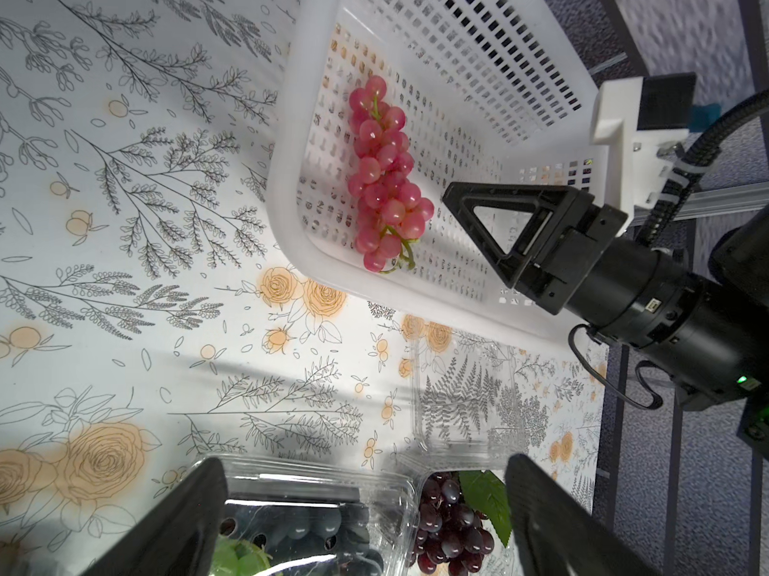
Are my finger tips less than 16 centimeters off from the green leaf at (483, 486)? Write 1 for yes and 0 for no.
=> 0
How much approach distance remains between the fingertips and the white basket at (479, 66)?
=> 0.304 meters
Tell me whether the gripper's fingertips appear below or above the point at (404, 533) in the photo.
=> Above
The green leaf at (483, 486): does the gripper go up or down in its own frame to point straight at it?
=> Down
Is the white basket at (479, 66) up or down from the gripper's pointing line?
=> Up
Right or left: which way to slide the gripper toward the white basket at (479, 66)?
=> Right
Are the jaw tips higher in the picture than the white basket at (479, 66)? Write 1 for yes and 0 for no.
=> 0
